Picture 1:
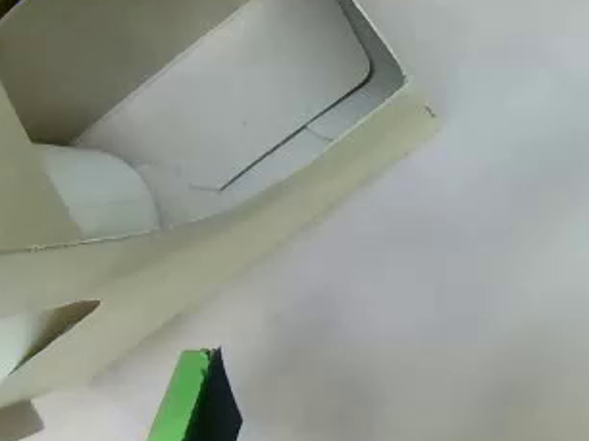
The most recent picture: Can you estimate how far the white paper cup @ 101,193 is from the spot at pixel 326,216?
Just about 8.0 cm.
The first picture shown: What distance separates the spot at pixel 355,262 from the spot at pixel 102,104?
It comes to 11.7 cm.
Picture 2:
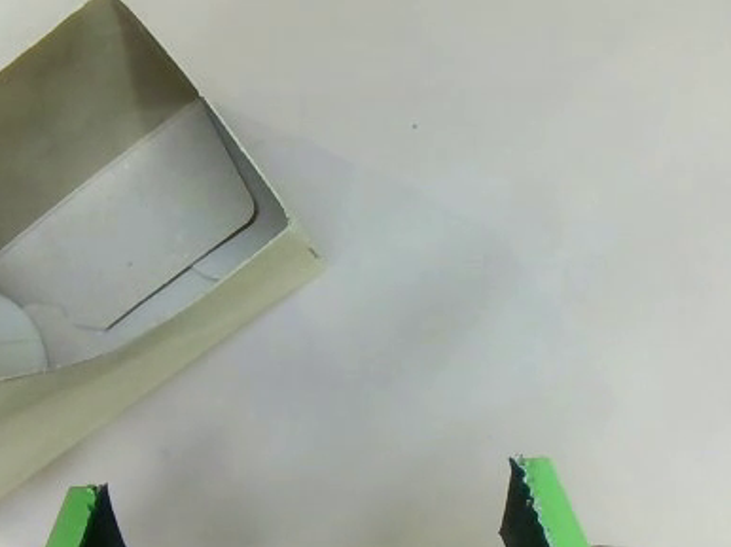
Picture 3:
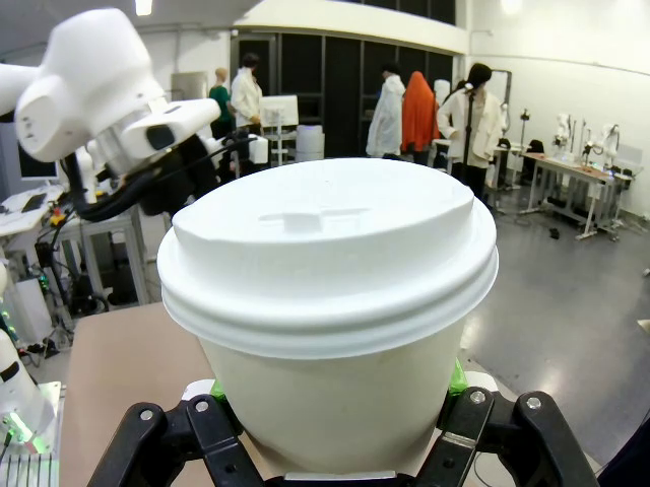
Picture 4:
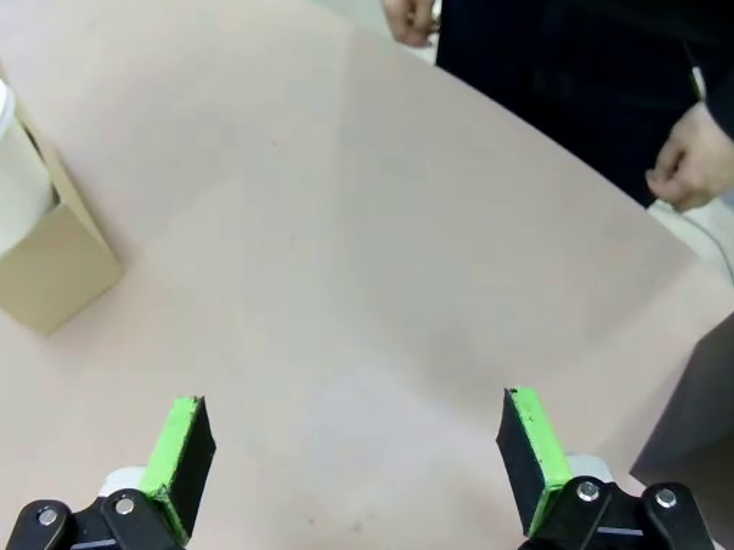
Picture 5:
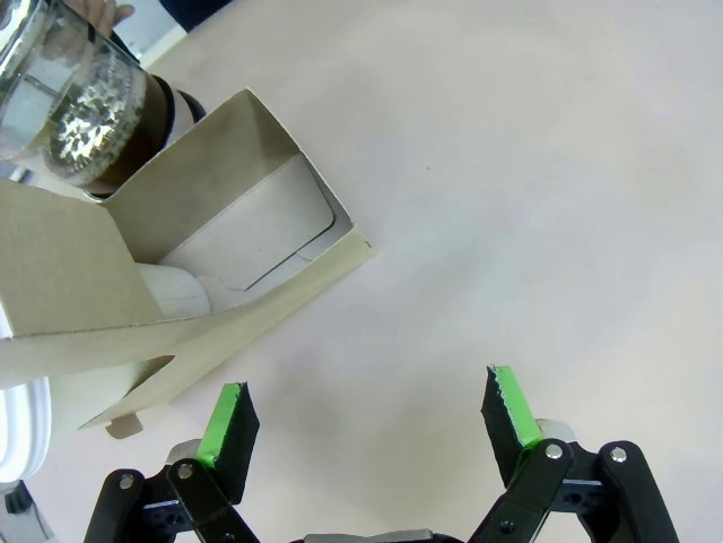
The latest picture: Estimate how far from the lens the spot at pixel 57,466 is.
Roughly 27.2 cm from the viewpoint.
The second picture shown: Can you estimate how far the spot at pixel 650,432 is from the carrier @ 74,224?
About 23.3 cm.
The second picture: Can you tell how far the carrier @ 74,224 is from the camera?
25.3 cm, roughly.
